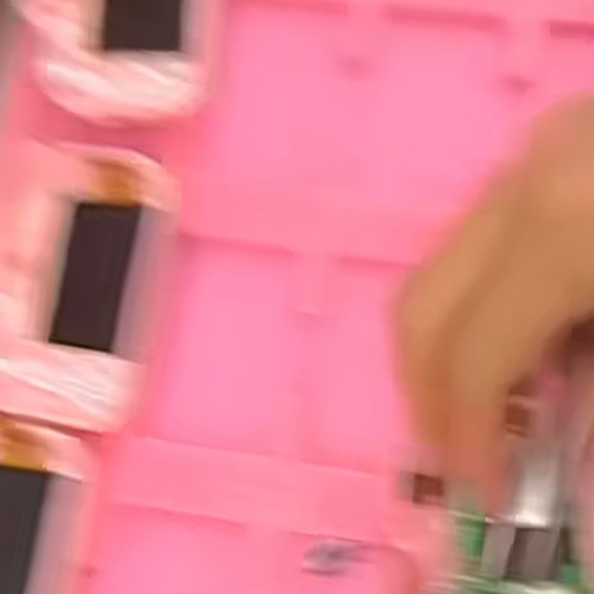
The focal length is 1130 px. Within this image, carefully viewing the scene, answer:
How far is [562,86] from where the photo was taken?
35.9 cm

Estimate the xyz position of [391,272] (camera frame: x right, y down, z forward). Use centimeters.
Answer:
(3.0, -0.8, 35.3)

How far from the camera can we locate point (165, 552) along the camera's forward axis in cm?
34.4

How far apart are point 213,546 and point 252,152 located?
0.411ft

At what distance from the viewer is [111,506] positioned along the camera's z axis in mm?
348

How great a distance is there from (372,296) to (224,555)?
9.0 centimetres

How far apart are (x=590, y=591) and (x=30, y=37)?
0.795 ft

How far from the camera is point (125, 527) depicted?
0.347 meters

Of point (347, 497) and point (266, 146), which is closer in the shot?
point (347, 497)

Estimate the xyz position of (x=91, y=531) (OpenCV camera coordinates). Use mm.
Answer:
(-62, 71, 348)

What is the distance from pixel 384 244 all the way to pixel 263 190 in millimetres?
43

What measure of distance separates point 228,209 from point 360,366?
0.067 meters

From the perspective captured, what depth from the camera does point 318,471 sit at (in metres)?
0.340

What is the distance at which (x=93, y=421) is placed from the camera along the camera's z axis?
35.1 cm

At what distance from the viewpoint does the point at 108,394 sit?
1.157 feet

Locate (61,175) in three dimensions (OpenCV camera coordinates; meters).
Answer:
(-0.073, -0.038, 0.363)

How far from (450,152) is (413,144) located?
0.012 m

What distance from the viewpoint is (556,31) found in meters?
0.362

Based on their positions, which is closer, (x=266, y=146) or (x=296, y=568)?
(x=296, y=568)

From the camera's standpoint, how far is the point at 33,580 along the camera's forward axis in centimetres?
34.7
